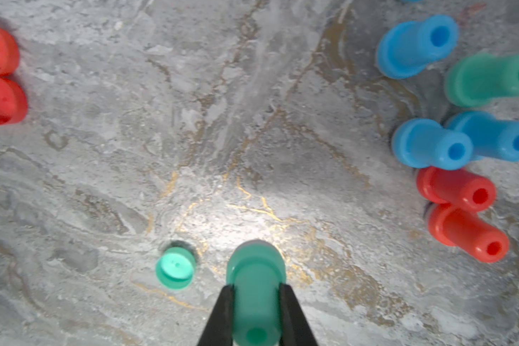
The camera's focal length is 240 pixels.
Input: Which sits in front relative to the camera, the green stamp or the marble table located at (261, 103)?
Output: green stamp
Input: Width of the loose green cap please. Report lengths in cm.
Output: 2.6
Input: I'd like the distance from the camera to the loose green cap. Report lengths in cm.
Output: 16.4
